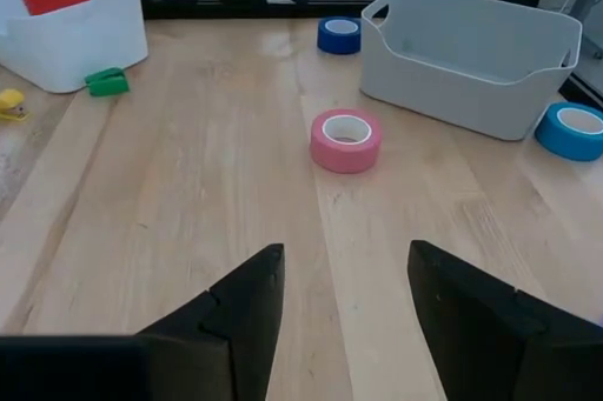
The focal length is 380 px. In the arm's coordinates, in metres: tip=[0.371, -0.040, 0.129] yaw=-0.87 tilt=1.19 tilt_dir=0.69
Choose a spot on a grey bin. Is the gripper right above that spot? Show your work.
Grey bin: pixel (478, 53)
Going straight down, the gripper lands: below the image
Gap right in the image ~ 0.190 m
Gap up in the image ~ 0.373 m
Image right, in the arm's axes = (cos(yaw), sin(yaw)) = (cos(-0.87), sin(-0.87)) = (0.645, -0.764)
Image up, in the arm's axes = (-sin(yaw), cos(yaw)) = (0.764, 0.645)
Move = gap right * image right + gap up * image up = 0.190 * (0.645, -0.764) + 0.373 * (0.764, 0.645) = (0.408, 0.095) m
Target = tip + move = (0.371, -0.040) + (0.408, 0.095) = (0.779, 0.055) m
Distance to move = sqrt(0.408**2 + 0.095**2) = 0.419 m
Lined up (within 0.02 m)? 0.419 >= 0.02, so no
